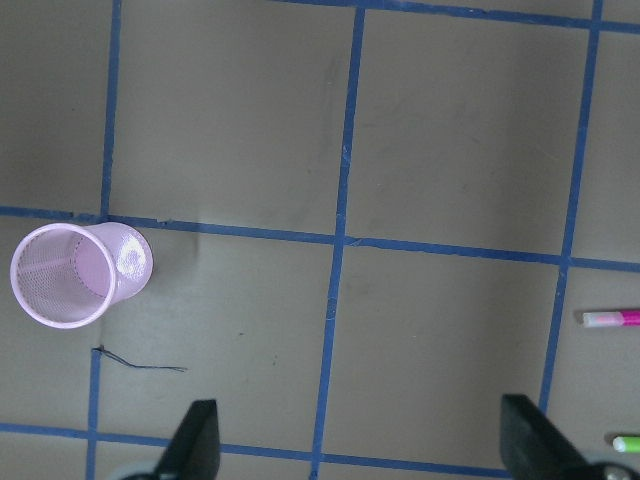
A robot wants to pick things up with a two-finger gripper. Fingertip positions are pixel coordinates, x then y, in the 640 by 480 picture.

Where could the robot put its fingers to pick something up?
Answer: [[92, 215], [121, 312]]

